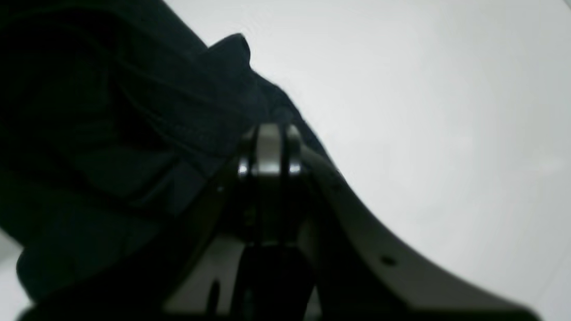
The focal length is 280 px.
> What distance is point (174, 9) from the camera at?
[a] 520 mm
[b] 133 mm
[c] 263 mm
c
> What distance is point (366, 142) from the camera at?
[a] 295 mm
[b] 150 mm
a
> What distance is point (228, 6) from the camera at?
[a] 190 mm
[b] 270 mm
b
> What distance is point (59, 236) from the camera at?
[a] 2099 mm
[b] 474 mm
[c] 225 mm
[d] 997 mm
c
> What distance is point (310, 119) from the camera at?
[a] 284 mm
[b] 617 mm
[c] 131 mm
a
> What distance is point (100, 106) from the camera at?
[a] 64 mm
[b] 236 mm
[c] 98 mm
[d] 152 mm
b
